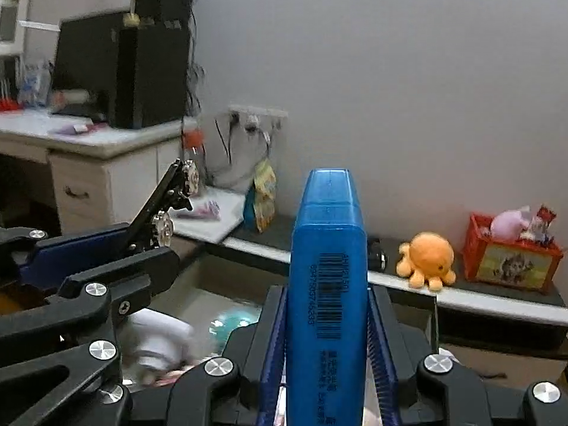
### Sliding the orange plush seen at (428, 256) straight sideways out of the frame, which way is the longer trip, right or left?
left

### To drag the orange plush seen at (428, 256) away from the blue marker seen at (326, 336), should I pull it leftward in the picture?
no

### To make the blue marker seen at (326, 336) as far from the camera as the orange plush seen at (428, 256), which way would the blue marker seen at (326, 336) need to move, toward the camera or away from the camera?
away from the camera

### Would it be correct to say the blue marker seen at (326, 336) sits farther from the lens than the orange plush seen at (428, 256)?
no

